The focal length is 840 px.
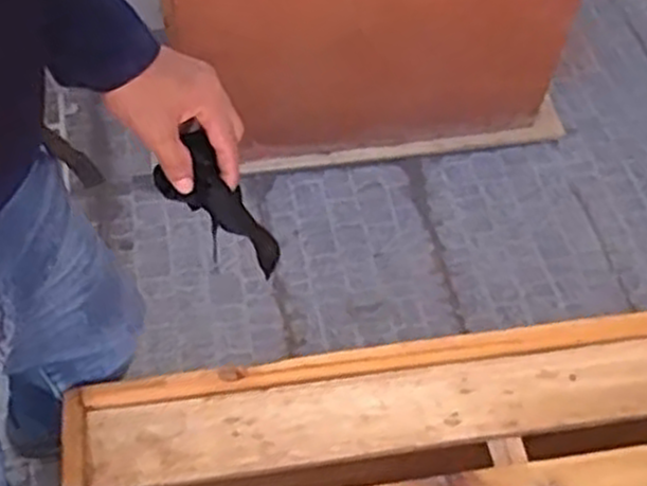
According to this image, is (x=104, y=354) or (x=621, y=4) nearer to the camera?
(x=104, y=354)

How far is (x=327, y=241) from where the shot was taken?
152.5 cm

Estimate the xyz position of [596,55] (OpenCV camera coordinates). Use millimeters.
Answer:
(584, -403, 1806)

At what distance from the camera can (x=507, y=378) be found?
0.967 meters

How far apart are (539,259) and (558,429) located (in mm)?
604

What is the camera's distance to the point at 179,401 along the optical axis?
934 millimetres

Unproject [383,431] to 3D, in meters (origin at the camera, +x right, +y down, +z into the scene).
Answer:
(0.065, 0.205, 0.935)

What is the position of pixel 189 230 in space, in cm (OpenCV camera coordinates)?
(-24.5, -2.4, 150.8)

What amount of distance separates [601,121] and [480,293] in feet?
1.672

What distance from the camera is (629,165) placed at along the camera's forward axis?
5.395ft

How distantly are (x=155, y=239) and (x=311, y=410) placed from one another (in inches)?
26.38

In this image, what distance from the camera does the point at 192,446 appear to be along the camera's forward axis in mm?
915

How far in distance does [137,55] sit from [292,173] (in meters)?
1.030

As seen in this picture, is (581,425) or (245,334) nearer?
(581,425)

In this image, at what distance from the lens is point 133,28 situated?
557 millimetres

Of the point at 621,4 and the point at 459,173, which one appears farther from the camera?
the point at 621,4

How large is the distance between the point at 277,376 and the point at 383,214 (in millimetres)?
660

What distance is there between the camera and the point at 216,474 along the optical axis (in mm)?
902

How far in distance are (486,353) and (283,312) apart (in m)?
0.528

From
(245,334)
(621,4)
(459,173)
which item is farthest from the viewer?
(621,4)

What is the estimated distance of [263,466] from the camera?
2.981 feet

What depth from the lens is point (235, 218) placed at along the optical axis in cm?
62.0

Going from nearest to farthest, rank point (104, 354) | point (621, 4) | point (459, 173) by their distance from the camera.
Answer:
point (104, 354), point (459, 173), point (621, 4)
